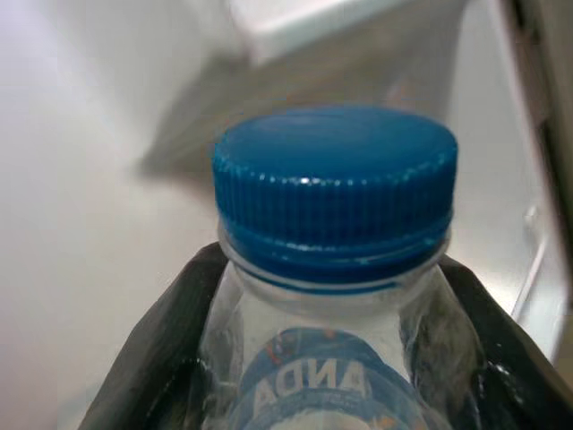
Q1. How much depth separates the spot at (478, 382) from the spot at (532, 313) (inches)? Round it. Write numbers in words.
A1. eight inches

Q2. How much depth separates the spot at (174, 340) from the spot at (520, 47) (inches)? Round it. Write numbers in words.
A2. six inches

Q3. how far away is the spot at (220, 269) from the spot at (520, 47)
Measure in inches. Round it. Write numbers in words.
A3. nine inches

